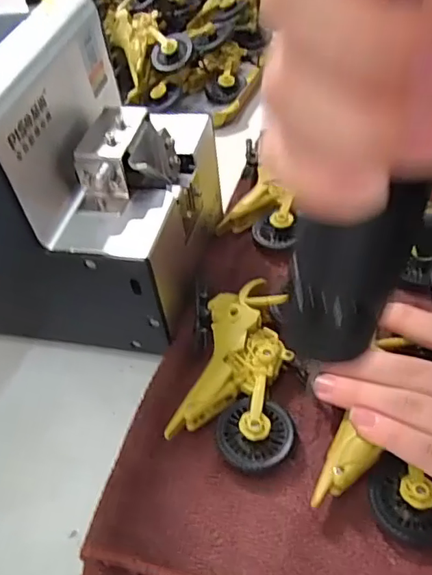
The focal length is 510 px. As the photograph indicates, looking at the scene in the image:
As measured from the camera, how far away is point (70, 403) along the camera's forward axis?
0.901 feet

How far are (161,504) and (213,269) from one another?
0.146 meters

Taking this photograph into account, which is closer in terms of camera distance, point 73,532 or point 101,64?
point 73,532

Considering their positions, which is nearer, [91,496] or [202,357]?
[91,496]

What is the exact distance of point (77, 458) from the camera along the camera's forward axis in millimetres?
255

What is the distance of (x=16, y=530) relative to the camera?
0.744 feet

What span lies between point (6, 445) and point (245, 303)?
15.0 cm

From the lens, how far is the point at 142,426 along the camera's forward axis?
249 mm

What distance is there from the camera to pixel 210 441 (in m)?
0.247

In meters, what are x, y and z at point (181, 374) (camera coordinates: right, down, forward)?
(-0.019, 0.048, 0.268)

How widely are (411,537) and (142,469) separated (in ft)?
0.394

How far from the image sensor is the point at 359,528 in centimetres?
21.2

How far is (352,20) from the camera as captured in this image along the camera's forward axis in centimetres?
11.5

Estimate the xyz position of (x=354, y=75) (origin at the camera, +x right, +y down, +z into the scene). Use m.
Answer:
(0.029, -0.044, 0.120)

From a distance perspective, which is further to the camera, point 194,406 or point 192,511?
point 194,406

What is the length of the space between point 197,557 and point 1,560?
91 mm

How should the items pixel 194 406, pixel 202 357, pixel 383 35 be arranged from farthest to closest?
1. pixel 202 357
2. pixel 194 406
3. pixel 383 35

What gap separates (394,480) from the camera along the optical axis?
8.71 inches

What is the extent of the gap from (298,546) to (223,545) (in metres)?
0.032

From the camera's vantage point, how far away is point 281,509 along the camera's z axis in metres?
0.221

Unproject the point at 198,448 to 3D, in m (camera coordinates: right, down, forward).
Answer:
(-0.009, 0.081, 0.245)

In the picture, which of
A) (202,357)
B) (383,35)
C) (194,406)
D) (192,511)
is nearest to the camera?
(383,35)
